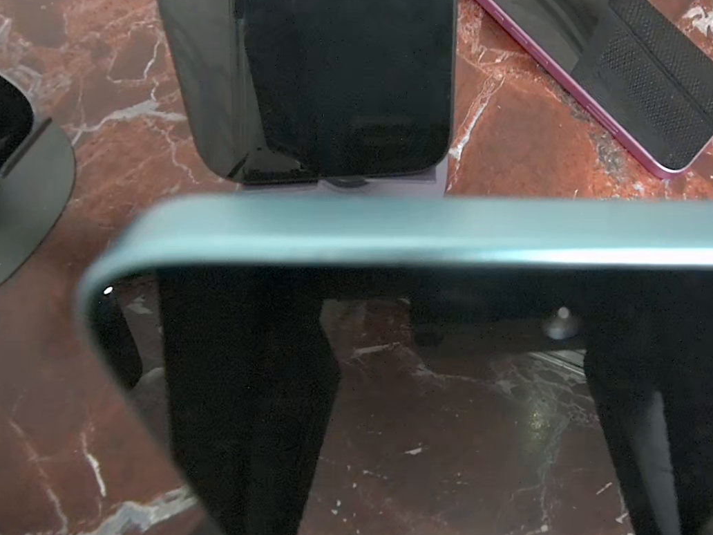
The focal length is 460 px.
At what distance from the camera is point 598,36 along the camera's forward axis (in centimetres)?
20.0

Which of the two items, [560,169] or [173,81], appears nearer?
[560,169]

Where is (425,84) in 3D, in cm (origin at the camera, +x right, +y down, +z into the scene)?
(2.0, -4.8, 12.6)

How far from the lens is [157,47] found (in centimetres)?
22.3

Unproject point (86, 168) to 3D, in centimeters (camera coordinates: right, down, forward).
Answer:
(-10.1, -3.8, 21.0)

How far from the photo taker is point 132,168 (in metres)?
0.208

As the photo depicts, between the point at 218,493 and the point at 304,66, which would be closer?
the point at 218,493

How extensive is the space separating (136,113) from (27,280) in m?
0.070

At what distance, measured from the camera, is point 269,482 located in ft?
0.236

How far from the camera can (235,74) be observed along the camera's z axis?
126mm

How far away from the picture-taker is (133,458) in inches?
7.11

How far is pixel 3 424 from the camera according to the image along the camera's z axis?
18.7cm

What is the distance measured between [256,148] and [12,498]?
12.9cm

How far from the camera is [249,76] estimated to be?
12.6 cm

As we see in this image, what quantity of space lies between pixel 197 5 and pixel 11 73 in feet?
0.483

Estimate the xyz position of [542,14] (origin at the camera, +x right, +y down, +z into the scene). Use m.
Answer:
(0.090, -0.116, 0.205)

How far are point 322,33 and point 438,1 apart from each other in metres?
0.031

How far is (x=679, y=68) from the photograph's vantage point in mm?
194

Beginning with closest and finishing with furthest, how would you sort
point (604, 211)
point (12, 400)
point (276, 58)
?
1. point (604, 211)
2. point (276, 58)
3. point (12, 400)

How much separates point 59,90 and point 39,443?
0.127m

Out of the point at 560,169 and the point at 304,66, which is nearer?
the point at 304,66

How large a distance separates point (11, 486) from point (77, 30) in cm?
16.6

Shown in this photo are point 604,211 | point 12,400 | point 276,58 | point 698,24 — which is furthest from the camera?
point 698,24
